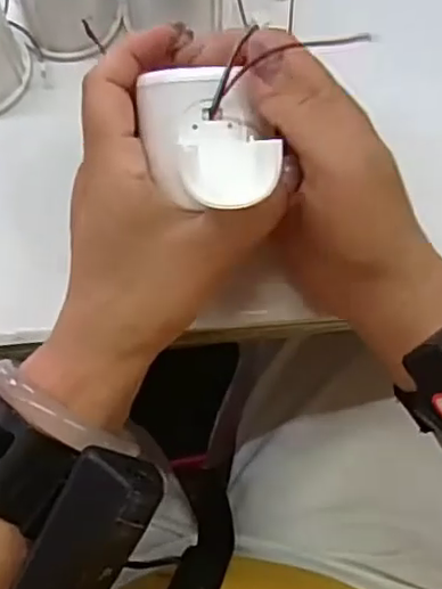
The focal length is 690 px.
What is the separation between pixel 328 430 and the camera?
0.445m

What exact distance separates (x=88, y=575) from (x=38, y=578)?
18mm

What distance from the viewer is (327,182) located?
26.1cm

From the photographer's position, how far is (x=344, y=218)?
26.4 cm

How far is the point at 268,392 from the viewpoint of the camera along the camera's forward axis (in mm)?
502

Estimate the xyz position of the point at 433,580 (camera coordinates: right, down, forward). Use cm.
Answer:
(12.3, 16.6, 39.8)

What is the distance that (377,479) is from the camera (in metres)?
0.426

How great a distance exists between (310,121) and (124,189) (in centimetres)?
7.6

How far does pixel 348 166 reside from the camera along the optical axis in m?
0.258

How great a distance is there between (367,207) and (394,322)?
0.053 metres

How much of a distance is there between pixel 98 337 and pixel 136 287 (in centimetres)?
2.5

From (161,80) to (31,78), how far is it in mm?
117

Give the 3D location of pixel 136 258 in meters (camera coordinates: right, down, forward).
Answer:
(-0.032, -0.014, 0.262)

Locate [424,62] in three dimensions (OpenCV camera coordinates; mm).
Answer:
(112, -128, 377)

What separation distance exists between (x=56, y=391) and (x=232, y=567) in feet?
0.552

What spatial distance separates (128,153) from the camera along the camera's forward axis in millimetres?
272

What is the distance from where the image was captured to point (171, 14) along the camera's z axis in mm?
344

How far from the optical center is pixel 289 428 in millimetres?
455
